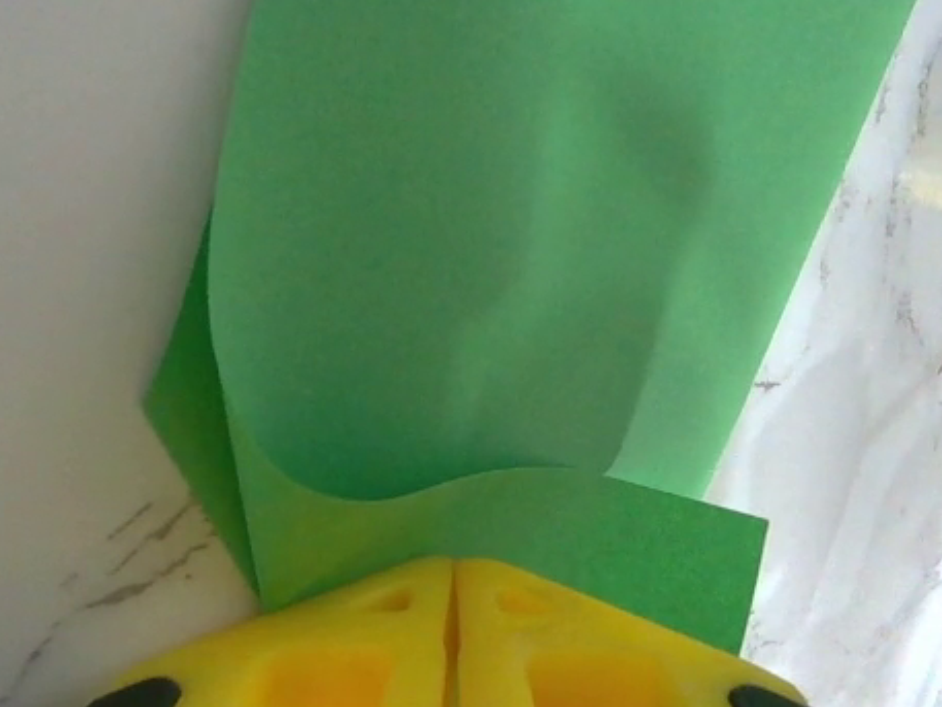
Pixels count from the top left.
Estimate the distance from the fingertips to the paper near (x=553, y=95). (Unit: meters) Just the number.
0.058

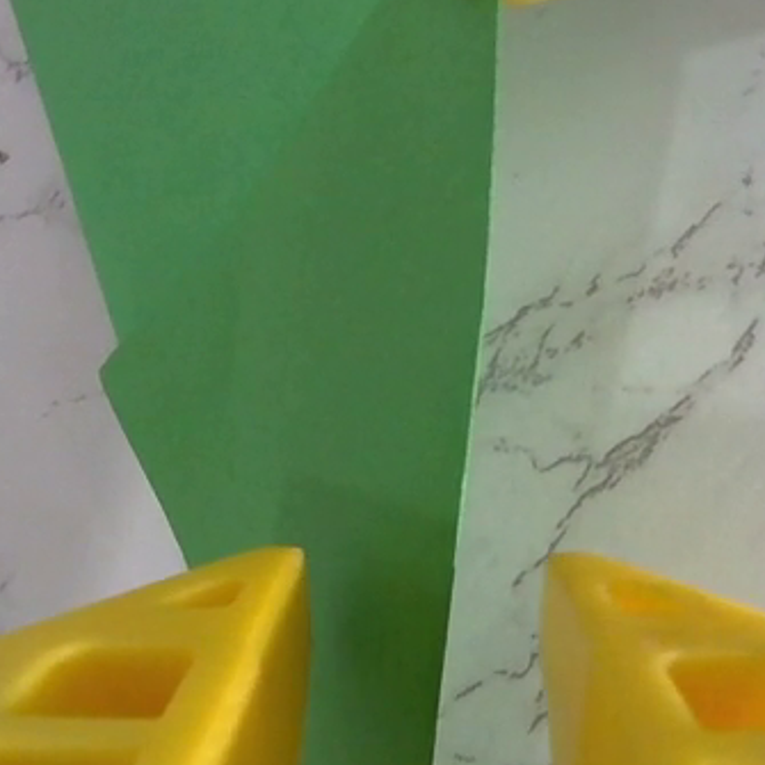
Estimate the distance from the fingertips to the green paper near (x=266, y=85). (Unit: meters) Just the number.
0.080

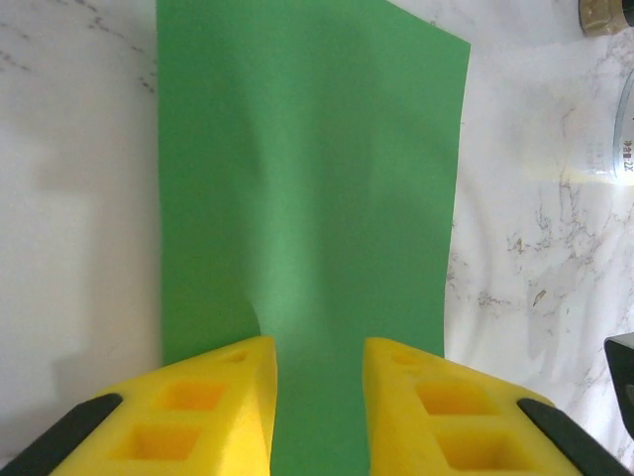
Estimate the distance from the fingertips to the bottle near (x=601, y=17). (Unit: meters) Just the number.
0.192

